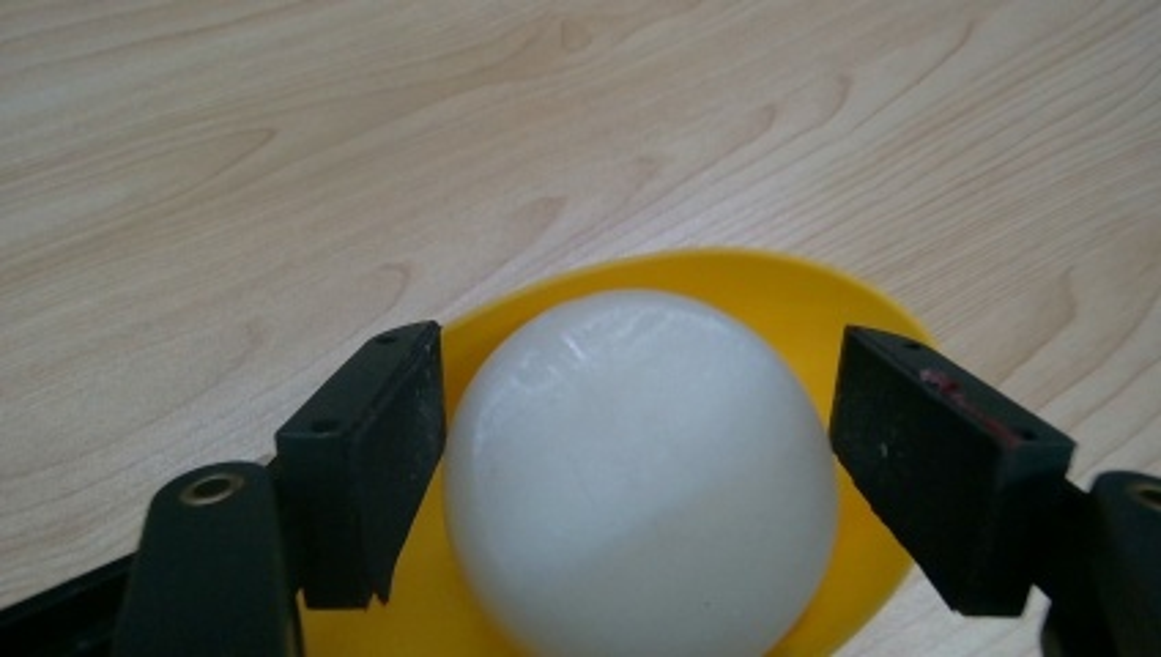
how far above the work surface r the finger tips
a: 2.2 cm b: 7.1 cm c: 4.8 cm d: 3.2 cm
c
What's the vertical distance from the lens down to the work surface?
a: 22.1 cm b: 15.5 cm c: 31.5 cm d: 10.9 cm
b
